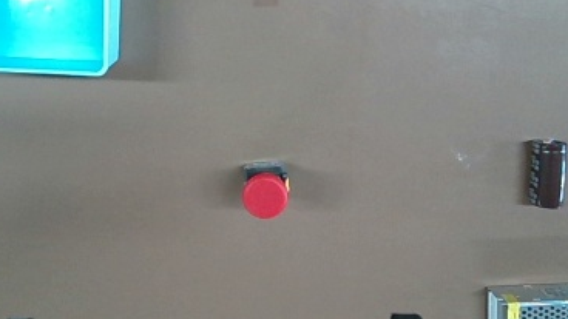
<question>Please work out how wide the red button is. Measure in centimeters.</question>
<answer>about 3.8 centimeters</answer>
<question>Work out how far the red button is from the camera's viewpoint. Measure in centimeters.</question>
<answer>about 50.8 centimeters</answer>
